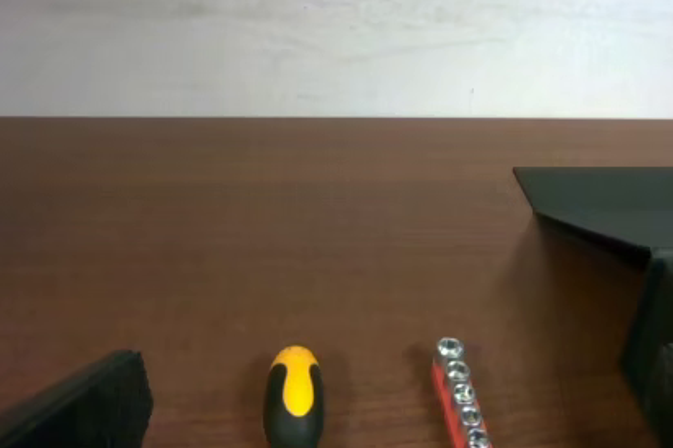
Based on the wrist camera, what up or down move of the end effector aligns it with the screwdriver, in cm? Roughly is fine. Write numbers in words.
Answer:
down by thirteen centimetres
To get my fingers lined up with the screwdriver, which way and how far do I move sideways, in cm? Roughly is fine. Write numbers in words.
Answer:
left by five centimetres
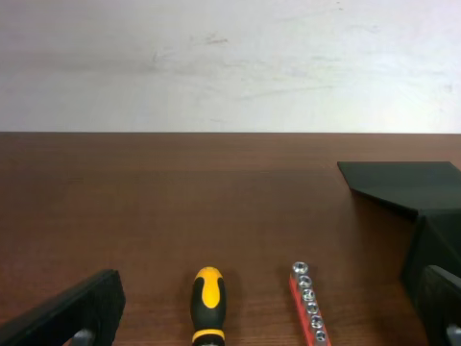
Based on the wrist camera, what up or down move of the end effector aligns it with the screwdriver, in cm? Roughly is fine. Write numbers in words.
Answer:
down by thirteen centimetres
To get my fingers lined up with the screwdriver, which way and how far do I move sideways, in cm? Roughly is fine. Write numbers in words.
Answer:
left by five centimetres
